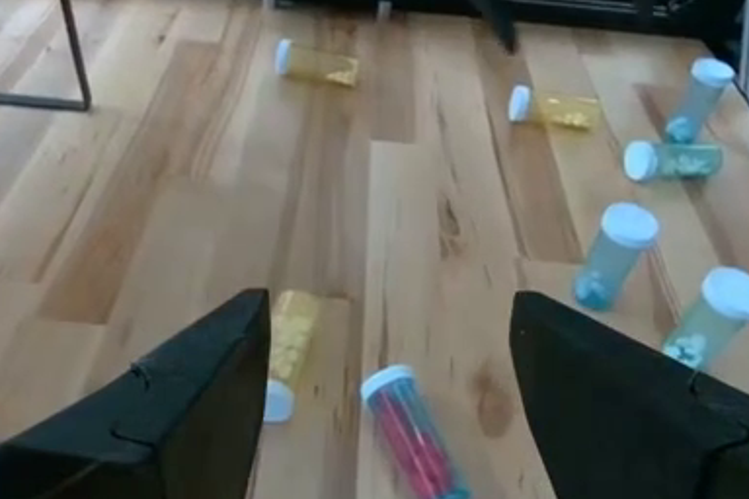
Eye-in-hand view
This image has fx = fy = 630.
Sideways, where's the yellow bottle at 295,312 compared to the fingertips? Give it in cm. Count right as positive.
-3.7
What's the fingertip-to-target distance if the target is the blue bottle at 625,238? Give it in cm.
24.0
camera to the yellow bottle at 295,312 distance pls
Give it in cm.
33.3
